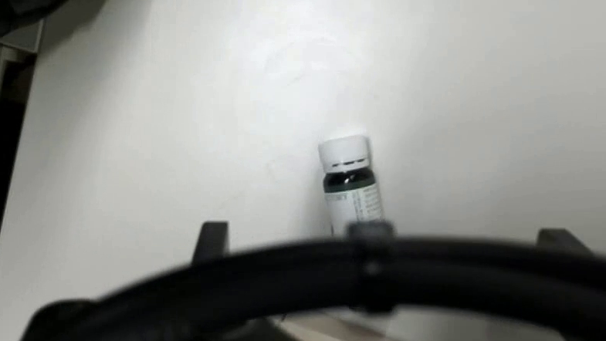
What's the depth of the white desk near (475, 55) in this frame in inches?
10.4
For my depth test, please say which of the surface at (2, 335) and the loose bottle near (352, 181) is the farther object.
surface at (2, 335)
Please verify whether the lens is less than 6.4 inches from the surface at (578, 57). Reply YES or NO.
NO
Let me check the distance from the white desk near (475, 55) to the loose bottle near (352, 181). [inches]
3.2
Camera-to-surface at (211, 72) range in inches?
11.0
Give the depth of the surface at (79, 233) relative to the camera. [inches]
11.6
What's the distance from my viewpoint to the surface at (470, 166) in inches?
10.6
